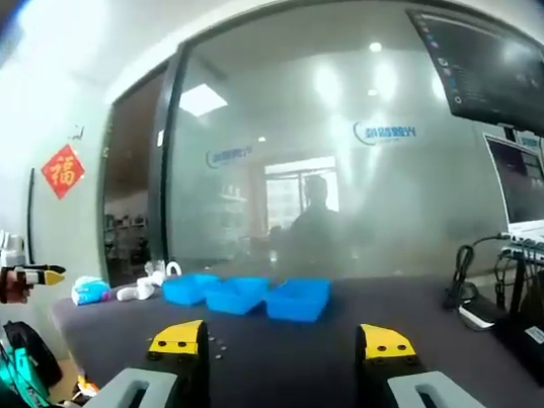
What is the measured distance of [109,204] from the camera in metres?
1.39

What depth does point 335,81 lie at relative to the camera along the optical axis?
0.75 metres

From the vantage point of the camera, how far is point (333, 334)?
318 millimetres

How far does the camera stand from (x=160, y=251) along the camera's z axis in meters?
0.97

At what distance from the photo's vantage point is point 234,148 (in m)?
0.90

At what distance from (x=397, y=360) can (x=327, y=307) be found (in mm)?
443

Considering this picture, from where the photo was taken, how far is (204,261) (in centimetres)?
92.7

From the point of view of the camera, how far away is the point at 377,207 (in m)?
0.67

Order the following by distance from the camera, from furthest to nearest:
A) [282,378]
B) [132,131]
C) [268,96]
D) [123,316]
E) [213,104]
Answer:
1. [132,131]
2. [213,104]
3. [268,96]
4. [123,316]
5. [282,378]

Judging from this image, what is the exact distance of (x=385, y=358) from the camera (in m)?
0.06

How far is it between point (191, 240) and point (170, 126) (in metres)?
0.66

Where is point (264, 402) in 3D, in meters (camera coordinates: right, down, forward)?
(-0.013, 0.222, 0.165)

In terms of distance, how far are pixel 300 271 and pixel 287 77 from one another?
0.82 m

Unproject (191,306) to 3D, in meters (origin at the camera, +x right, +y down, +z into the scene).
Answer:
(-0.223, 0.271, 0.507)

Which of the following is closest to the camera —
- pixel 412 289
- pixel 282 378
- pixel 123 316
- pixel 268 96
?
pixel 282 378

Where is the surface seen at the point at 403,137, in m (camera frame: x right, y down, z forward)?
(0.469, -0.256, 0.649)

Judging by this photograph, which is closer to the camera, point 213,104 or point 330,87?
point 330,87

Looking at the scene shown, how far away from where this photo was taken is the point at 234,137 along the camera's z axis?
90.4 cm

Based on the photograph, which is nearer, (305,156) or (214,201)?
(305,156)

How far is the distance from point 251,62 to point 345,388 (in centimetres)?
120.7

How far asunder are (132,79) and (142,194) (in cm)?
113.3

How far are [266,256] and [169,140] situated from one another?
2.700 ft
